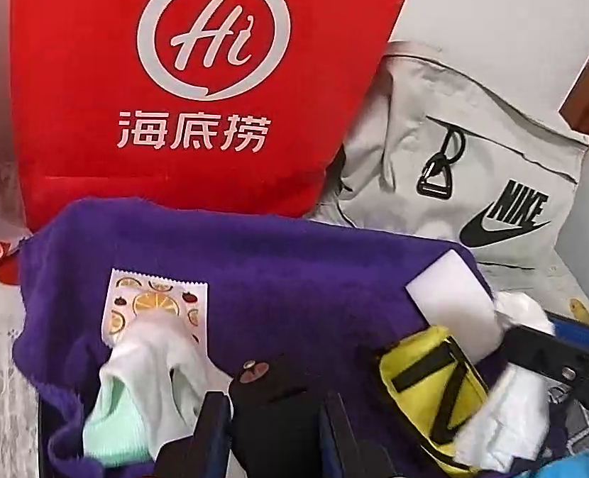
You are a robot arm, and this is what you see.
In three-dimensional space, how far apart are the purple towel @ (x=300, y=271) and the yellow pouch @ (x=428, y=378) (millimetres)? Approx. 120 millimetres
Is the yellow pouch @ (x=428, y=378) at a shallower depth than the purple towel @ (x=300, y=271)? Yes
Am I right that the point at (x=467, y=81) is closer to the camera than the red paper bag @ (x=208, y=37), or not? No
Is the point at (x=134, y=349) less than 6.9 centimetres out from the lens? No
